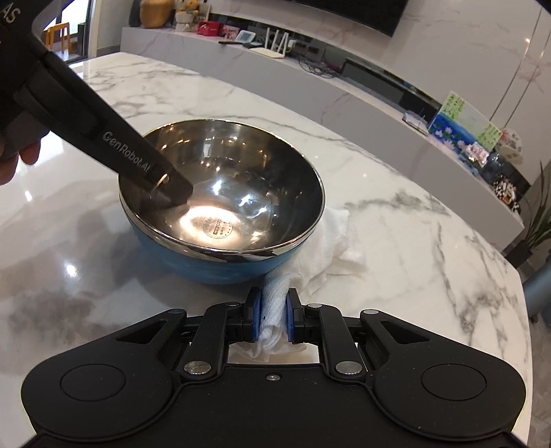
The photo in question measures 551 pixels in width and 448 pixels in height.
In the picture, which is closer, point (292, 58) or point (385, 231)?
point (385, 231)

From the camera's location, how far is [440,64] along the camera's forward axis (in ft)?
3.112

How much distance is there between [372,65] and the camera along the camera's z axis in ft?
3.950

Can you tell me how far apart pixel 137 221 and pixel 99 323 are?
0.085 m

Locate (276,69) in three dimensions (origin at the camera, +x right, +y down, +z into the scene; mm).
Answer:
(13, -902, 1221)

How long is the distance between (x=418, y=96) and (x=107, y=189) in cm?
157.7

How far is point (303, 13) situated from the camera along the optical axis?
1135 mm

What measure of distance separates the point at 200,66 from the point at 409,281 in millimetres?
1763

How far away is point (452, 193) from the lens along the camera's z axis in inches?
43.32

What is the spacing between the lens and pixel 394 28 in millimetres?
901

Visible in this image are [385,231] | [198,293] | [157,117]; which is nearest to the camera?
[198,293]

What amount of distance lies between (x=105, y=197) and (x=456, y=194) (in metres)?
1.429

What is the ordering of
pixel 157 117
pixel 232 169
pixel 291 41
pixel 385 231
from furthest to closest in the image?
1. pixel 291 41
2. pixel 157 117
3. pixel 385 231
4. pixel 232 169

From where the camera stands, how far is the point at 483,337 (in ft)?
0.694

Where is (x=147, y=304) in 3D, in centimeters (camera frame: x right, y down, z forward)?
(-8.4, 4.7, 15.2)

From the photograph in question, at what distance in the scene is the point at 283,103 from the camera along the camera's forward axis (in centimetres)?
132.6

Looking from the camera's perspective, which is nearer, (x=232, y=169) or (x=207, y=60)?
(x=232, y=169)

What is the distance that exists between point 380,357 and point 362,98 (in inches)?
53.02

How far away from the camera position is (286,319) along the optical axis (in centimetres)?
11.6

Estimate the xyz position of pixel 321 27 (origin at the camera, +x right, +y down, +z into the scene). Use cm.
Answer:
(28.3, -121.5, 115.3)

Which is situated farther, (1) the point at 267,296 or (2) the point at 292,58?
(2) the point at 292,58

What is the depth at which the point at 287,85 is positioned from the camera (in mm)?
1252

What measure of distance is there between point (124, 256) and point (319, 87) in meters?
1.321
